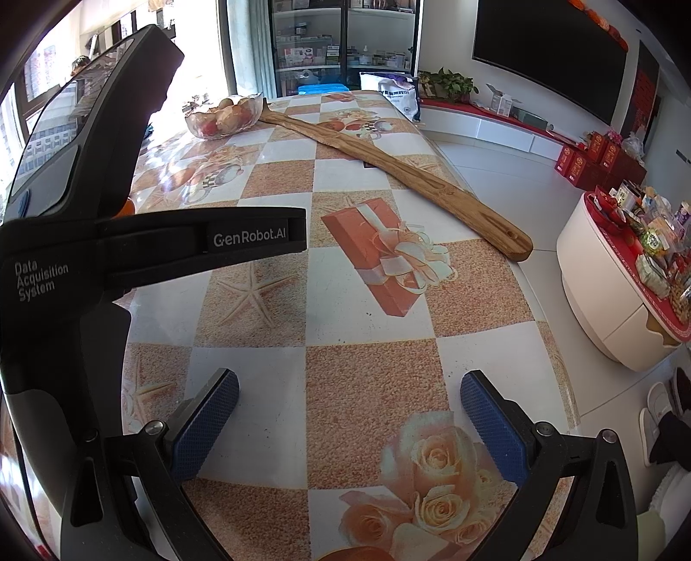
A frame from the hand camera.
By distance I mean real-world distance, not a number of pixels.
straight-line distance the point at x=300, y=201 to the point at x=154, y=369: 15cm
estimated depth of the point at x=204, y=481: 8cm
farther item, the point at x=458, y=411 vs the point at x=444, y=127: the point at x=444, y=127
lens-to-point at x=416, y=312 distance: 13cm
the point at x=202, y=393 depth estimate: 8cm
d(the point at x=416, y=312, the point at x=204, y=481): 13cm
the point at x=300, y=201 camera range: 19cm
camera range to the point at x=154, y=369: 11cm
